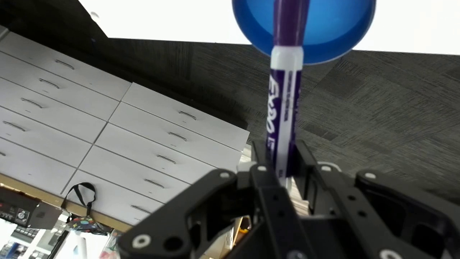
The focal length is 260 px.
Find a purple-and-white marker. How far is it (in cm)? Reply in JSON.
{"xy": [283, 85], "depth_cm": 13.5}
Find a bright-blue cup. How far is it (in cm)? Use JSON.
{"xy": [339, 18], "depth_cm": 15.1}
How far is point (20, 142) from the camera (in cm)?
134.8
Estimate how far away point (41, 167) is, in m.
1.326
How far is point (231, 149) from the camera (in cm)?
156.1
